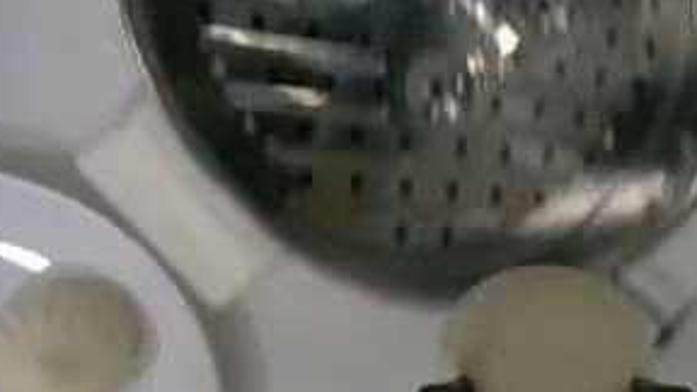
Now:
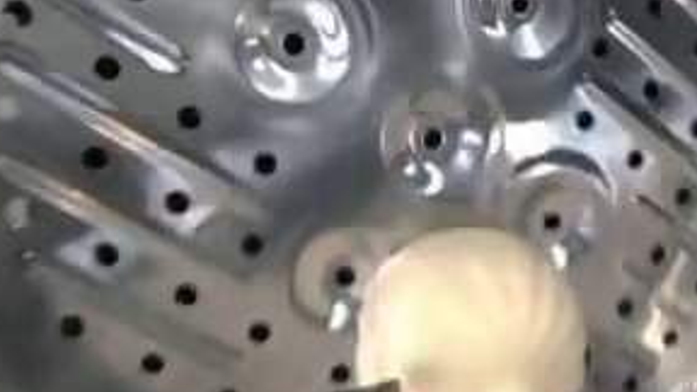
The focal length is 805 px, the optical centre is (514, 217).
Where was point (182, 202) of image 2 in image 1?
[328, 82]
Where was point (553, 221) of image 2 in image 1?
[543, 5]
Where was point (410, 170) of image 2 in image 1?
[446, 6]
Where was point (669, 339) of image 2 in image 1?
[652, 47]
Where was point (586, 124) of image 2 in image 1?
out of view
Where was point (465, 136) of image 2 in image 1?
out of view
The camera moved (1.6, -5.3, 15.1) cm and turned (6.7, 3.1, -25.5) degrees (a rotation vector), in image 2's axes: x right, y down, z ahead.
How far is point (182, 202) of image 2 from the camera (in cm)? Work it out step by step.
In image 1: (328, 82)
Lens distortion: small
Without the rotation = (328, 82) rotated by (-6.7, -3.1, 25.5) degrees = (342, 98)
Parallax in x = 342 - 182 = 160 px
Pixels from centre = 342 - 514 = -172 px
Depth = (focal length * move right - pixels from centre * move ahead) / parallax = (805 * 1.6 - (-172) * 15.1) / 160 = (1288 - (-2597.2)) / 160 = 3885.2 / 160 = 24.3 cm
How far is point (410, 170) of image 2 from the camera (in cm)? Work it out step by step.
In image 1: (446, 6)
Lens distortion: small
Without the rotation = (446, 6) rotated by (-6.7, -3.1, 25.5) degrees = (481, 83)
Parallax in y = 83 - 170 = -87 px
Pixels from centre = 83 - 217 = -134 px
Depth = (focal length * move down - pixels from centre * move ahead) / parallax = (805 * (-5.3) - (-134) * 15.1) / (-87) = (-4266.5 - (-2023.4)) / (-87) = -2243.1 / (-87) = 25.8 cm
